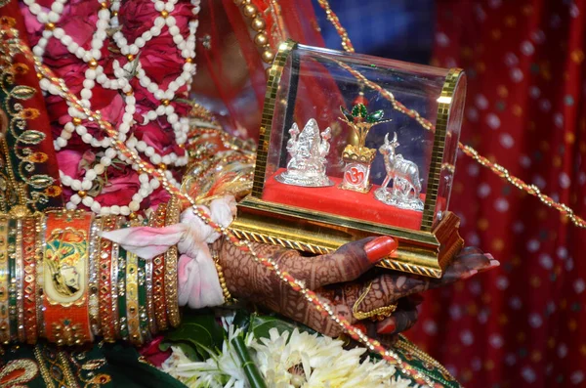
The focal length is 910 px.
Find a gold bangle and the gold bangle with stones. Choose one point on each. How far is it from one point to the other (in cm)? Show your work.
Gold bangle: at (172, 267), depth: about 45.7 cm
Gold bangle with stones: at (66, 278), depth: about 44.1 cm
Difference in the image plane: about 4.9 cm
Depth difference = 45.7 - 44.1 = 1.6 cm
Distance = sqrt(difference in the image plane^2 + depth difference^2) = sqrt(4.9^2 + 1.6^2) = 5.2 cm
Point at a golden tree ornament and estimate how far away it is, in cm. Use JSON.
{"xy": [360, 150], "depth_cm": 50.1}
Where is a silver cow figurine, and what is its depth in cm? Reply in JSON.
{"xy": [399, 179], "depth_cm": 48.8}
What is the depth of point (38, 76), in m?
0.465
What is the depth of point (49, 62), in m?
0.473
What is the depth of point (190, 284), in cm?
46.9
